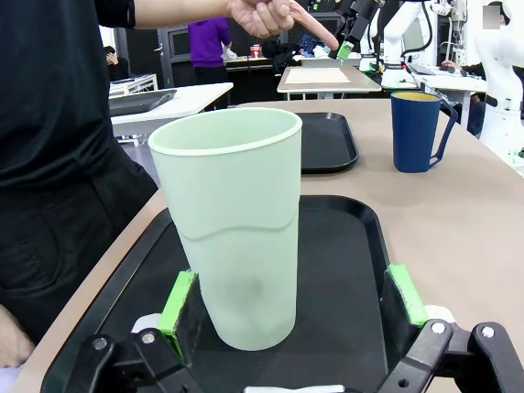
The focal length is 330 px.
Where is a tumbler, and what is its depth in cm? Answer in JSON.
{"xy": [238, 234], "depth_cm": 17.2}
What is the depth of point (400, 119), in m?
0.466
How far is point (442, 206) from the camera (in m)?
0.397
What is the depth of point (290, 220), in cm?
18.9
